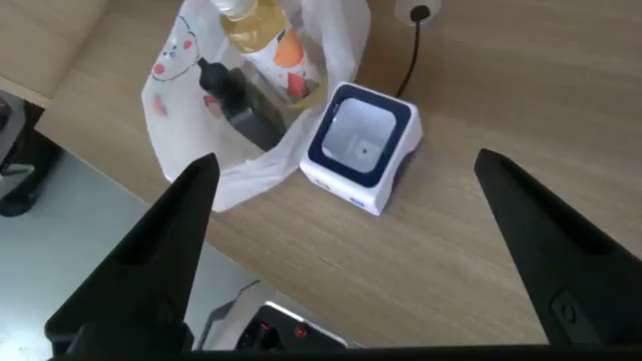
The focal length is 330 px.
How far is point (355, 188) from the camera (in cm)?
32.2
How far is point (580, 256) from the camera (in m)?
0.075
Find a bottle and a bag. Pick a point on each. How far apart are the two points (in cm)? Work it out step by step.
Bottle: at (255, 24), depth ≈ 31.6 cm
Bag: at (191, 130), depth ≈ 41.8 cm
Gap in the image plane ≈ 13.5 cm
Depth gap = 41.8 − 31.6 = 10.2 cm
Straight-line distance = √(gap in the image plane² + depth gap²) = √(13.5² + 10.2²) = 16.9 cm
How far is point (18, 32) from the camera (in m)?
0.558
